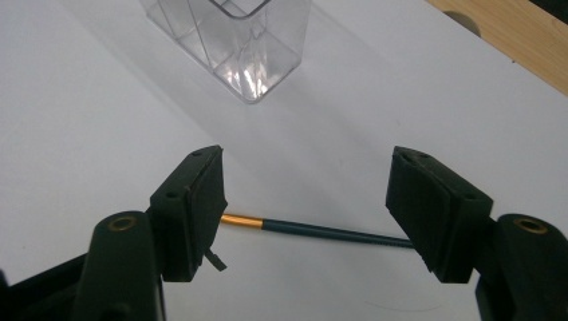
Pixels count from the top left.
**Question:** Does the organizer located at (248, 47) appear closer to the camera than the pencil located at (322, 230) in this picture? Yes or no?
**Answer:** yes

**Question:** What is the direct line distance between the point located at (509, 40) and the organizer located at (248, 47)?
**Answer:** 26.5cm

**Question:** Is the camera more than 10cm away from the surface at (442, 206)? Yes or no?
**Answer:** no

**Question:** Which of the surface at (489, 308) and the point located at (509, 40) is at the greater distance from the camera?
**Answer:** the point located at (509, 40)

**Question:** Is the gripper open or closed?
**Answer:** The gripper is open, with a wide gap between its two fingers.

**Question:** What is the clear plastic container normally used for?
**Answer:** It is normally used for holding small items such as pens or brushes.

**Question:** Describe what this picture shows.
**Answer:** A black gripper is above a white surface with a thin dark green and gold stick, a clear plastic container behind it, and a wooden surface in the top right corner.

